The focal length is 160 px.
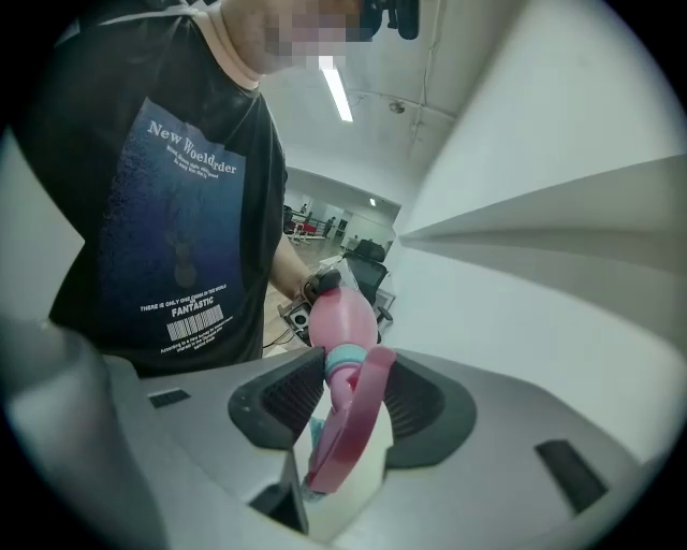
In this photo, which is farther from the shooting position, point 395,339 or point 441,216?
point 395,339

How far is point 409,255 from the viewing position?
211.0cm

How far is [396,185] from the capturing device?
10.008 ft

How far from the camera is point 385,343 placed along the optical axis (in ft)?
4.388

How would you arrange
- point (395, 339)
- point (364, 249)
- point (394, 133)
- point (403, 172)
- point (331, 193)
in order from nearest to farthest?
1. point (395, 339)
2. point (364, 249)
3. point (394, 133)
4. point (403, 172)
5. point (331, 193)

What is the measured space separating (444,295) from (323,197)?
5.207m

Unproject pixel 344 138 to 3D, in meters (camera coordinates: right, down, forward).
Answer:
(-0.083, -3.038, 3.078)

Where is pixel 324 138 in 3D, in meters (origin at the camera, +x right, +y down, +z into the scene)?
(-0.539, -3.133, 3.155)

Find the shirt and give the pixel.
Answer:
(173, 226)

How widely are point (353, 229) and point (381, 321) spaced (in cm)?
428.1

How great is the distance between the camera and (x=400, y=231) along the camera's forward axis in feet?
10.247

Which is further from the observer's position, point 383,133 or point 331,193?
point 331,193

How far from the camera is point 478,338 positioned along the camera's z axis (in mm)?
426

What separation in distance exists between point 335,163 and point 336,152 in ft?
0.998

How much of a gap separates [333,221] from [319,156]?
222.5 centimetres

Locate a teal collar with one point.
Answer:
[347,358]

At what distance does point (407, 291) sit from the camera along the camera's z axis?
148.0cm

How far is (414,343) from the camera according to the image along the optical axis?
2.795ft

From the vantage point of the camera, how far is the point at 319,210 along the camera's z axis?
17.521ft
